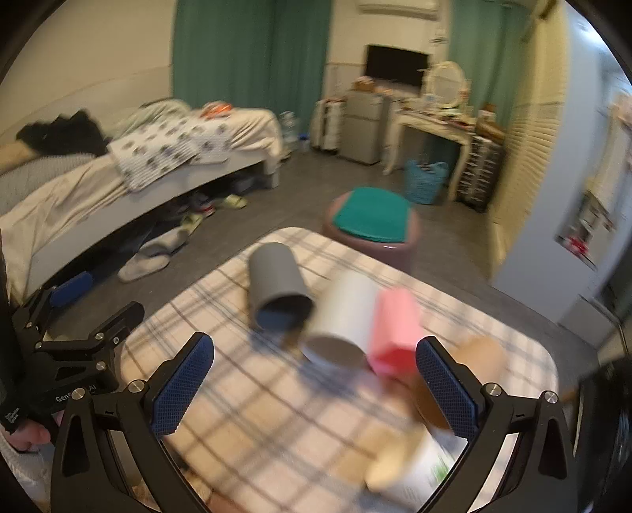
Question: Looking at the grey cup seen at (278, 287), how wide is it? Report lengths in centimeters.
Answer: 6.6 cm

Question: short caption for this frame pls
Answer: Cups on a checked table in a bedroom

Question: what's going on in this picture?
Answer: Two black gripper jaws with blue pads reach over a checked table where several cups lie on their sides, with an unmade bed, a stool and a dressing table behind.

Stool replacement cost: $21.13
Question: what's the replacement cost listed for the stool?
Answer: $21.13

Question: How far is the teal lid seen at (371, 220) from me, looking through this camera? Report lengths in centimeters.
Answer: 60.3 cm

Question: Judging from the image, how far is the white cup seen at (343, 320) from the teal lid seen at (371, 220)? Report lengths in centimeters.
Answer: 42.5 cm

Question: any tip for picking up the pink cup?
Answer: Grip gently around its sides

